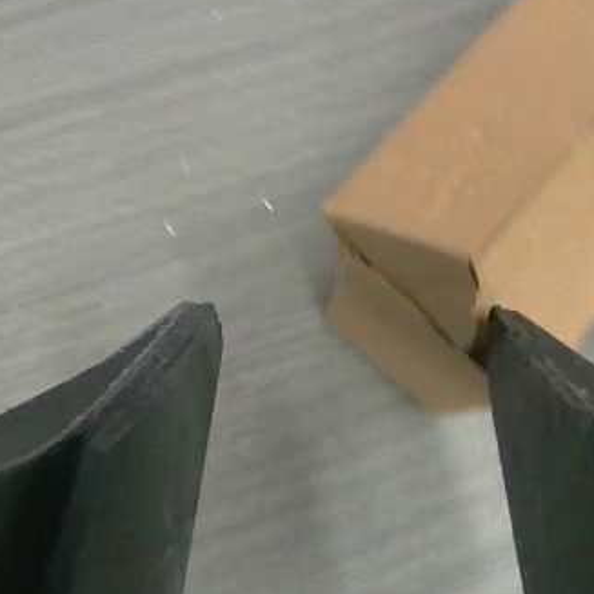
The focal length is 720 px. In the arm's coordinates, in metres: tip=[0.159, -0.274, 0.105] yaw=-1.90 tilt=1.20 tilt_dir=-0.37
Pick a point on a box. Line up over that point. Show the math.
Box: pixel (522, 193)
Where the gripper would land: (327, 383)
Error right in the picture: about 0.032 m
Error up in the picture: about 0.025 m
Picture right, in the arm's axes = (cos(yaw), sin(yaw)) = (cos(-1.90), sin(-1.90)) = (-0.323, -0.946)
Picture up, in the arm's axes = (-sin(yaw), cos(yaw)) = (0.946, -0.323)
Move = error right * picture right + error up * picture up = 0.032 * (-0.323, -0.946) + 0.025 * (0.946, -0.323) = (0.013, -0.038) m
Goal = tip + move = (0.159, -0.274) + (0.013, -0.038) = (0.172, -0.312) m
Distance to move = sqrt(0.013^2 + (-0.038)^2) = 0.040 m
Lined up already (within 0.02 m)? 0.040 >= 0.02, so no
